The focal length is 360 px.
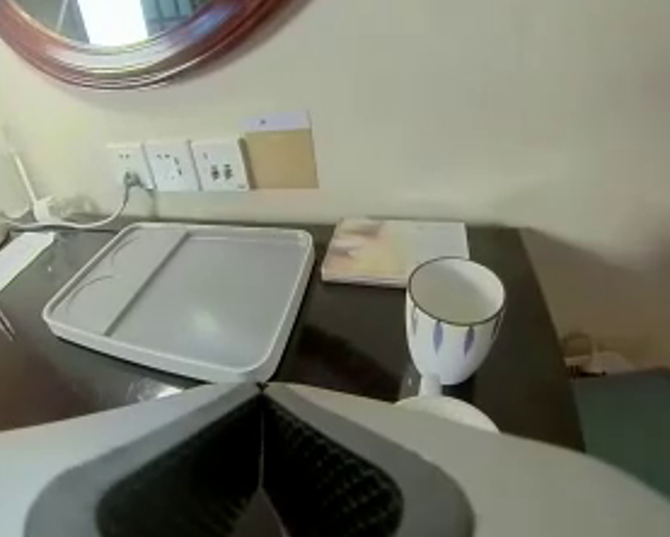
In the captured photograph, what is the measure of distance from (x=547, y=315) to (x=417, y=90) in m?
0.296

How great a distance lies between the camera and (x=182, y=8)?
0.371m

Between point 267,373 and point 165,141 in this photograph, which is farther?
point 165,141

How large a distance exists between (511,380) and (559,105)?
32.0 cm

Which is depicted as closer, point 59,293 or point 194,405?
point 194,405

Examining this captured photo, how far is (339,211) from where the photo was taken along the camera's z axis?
0.546m

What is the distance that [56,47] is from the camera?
1.353 feet

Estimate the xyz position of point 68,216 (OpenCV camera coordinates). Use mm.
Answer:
(-544, -90, 621)

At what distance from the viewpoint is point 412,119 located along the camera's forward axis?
442 millimetres

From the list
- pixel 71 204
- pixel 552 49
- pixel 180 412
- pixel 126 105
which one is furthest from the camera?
pixel 71 204

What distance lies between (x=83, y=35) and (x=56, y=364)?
0.494m

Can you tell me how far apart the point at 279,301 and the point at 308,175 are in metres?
0.202

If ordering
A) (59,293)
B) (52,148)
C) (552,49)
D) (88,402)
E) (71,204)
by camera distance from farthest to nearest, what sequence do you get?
(71,204) → (52,148) → (59,293) → (552,49) → (88,402)

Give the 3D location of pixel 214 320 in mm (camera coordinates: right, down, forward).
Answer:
(-133, 61, 396)

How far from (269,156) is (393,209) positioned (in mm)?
196

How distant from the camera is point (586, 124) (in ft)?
1.325

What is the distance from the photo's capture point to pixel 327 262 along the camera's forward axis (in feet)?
1.502

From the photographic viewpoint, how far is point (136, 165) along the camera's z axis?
1.810 feet

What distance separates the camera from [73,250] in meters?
0.535

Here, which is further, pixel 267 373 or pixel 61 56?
pixel 61 56

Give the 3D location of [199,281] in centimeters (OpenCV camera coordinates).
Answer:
(-17.0, 2.1, 44.6)

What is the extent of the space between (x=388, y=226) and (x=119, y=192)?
50.1cm

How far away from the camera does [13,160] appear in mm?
602
